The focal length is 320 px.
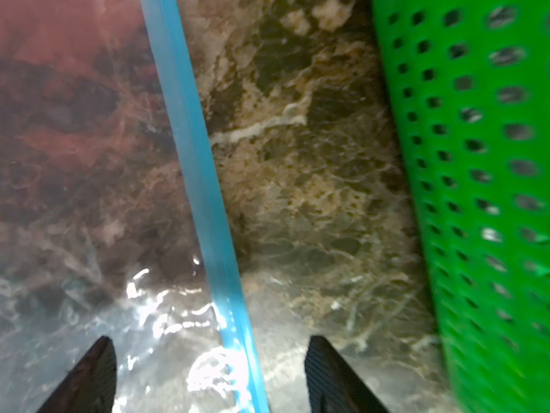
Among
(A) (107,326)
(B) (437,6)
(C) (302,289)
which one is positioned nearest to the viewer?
(B) (437,6)

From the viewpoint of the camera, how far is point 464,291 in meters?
0.115

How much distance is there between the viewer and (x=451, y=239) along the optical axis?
113 millimetres

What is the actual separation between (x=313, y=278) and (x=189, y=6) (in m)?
0.104

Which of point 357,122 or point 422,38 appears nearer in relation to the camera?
point 422,38

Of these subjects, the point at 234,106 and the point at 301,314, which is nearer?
the point at 234,106

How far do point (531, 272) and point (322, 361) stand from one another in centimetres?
5.1

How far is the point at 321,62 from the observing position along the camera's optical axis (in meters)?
0.118

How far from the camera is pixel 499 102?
0.079m

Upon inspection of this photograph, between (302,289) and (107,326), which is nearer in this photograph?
(107,326)

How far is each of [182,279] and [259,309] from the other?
0.032 m

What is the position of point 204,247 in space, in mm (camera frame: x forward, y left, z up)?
(115, 27, -14)

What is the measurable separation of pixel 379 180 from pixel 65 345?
0.427 ft

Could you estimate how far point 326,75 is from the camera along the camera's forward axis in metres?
0.119

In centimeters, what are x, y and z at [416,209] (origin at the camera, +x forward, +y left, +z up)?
(12.9, -5.0, 0.0)

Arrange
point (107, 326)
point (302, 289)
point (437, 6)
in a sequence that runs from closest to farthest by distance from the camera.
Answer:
point (437, 6) < point (107, 326) < point (302, 289)

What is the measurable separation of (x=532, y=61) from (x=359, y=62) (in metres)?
0.060

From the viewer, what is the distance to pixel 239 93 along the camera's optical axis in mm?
110

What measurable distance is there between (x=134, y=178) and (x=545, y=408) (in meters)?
0.127

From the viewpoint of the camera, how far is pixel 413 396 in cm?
15.5

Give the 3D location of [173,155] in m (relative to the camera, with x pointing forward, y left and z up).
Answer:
(0.106, 0.036, 0.017)

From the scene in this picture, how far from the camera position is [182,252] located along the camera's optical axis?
11.3cm

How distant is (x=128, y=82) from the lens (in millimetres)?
97
